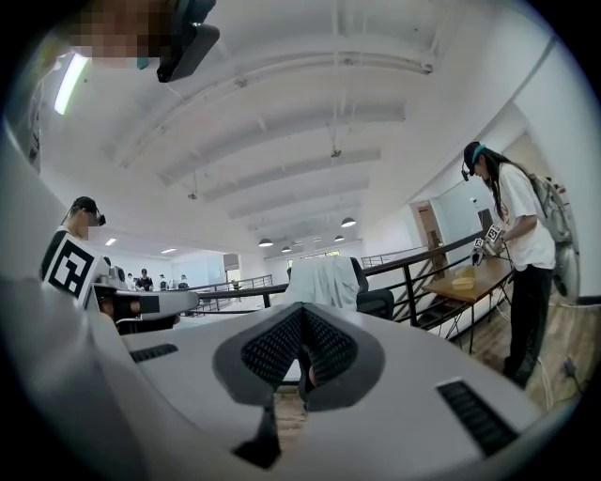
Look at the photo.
So how far is pixel 315,109 from pixel 402,266, in meters? Number only.
2.82

How long would a straight line from pixel 229,143 to pixel 295,127 be, in meters? Number only.
1.36

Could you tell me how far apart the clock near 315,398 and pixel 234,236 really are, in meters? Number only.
Not visible

Need depth of the black railing near 410,285 from the camera. (in meters) Number only.
1.16

